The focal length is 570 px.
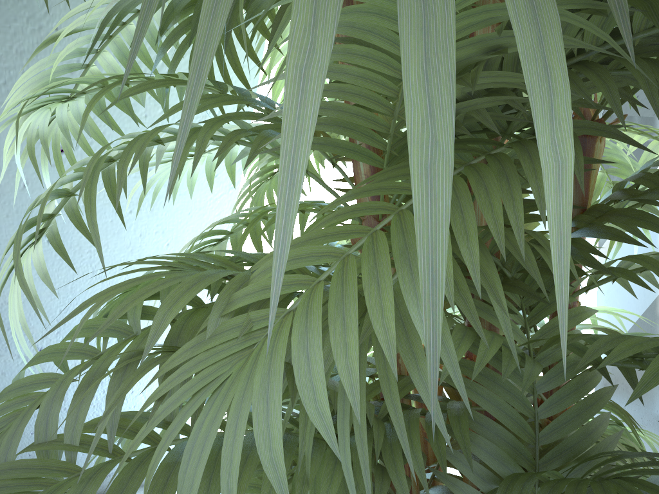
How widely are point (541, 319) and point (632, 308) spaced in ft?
4.68

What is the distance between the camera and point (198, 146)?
1.28 ft

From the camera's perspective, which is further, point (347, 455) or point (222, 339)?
point (347, 455)

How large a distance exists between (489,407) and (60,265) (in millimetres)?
1267

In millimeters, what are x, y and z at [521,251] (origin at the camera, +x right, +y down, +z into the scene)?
(111, 3, 329)

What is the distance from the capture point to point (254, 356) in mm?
292

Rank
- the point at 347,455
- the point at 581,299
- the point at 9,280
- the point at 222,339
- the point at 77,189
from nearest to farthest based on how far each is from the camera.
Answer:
the point at 222,339, the point at 347,455, the point at 77,189, the point at 9,280, the point at 581,299

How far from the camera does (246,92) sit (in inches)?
20.8

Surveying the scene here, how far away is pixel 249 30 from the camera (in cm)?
119

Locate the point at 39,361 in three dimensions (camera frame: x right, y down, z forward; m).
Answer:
(-0.20, 0.08, 0.40)

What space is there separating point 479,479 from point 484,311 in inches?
5.0

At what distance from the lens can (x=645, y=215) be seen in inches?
16.1

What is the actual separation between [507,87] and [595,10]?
0.30ft

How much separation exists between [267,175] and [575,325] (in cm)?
40

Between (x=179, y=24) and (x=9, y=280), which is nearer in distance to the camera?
(x=179, y=24)

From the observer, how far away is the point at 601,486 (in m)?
0.32

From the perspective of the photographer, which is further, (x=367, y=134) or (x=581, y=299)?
(x=581, y=299)

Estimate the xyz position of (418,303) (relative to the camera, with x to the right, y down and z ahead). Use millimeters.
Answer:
(47, 30, 304)

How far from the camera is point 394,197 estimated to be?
0.49 m

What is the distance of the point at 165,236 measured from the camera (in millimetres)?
1473

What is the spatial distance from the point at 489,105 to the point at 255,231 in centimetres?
33

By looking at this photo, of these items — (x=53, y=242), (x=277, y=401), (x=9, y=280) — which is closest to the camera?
(x=277, y=401)

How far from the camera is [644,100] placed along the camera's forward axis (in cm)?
162
